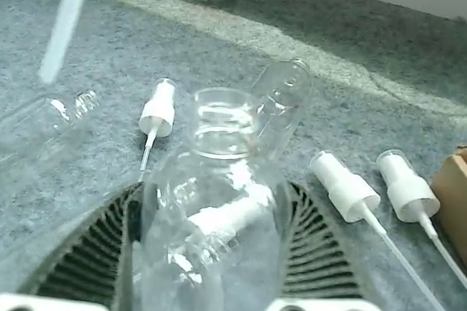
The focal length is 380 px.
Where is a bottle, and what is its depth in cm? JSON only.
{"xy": [216, 211], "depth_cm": 10.4}
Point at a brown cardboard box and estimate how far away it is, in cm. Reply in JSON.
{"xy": [448, 184], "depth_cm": 20.1}
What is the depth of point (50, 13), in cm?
38.3
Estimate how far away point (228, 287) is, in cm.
10.5
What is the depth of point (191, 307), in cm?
10.5
